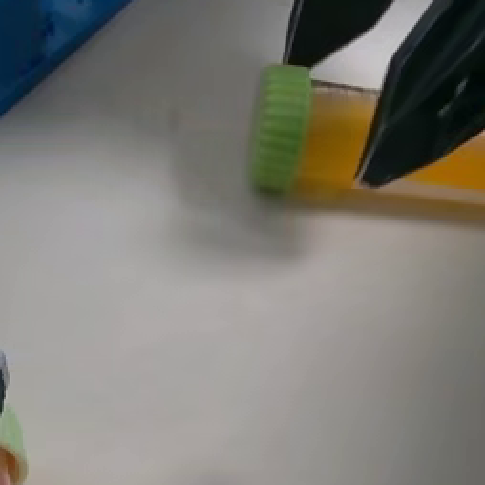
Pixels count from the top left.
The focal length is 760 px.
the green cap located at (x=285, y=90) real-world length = 3 cm
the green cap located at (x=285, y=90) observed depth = 19 cm
